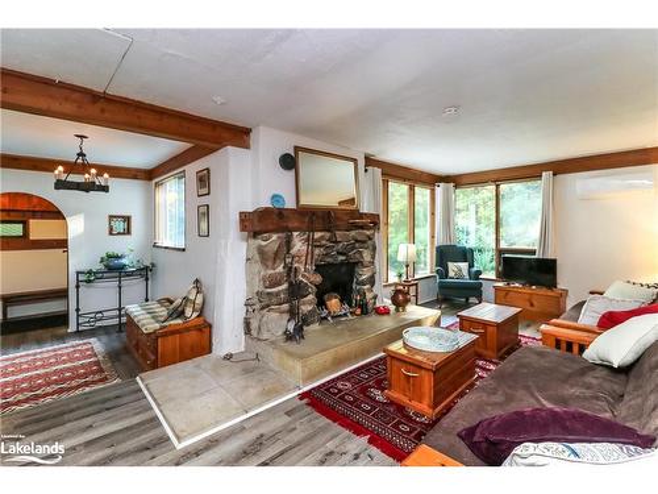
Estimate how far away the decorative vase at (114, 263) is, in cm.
466.8
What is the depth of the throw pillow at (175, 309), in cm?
346.1
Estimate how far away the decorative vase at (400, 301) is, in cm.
404.7
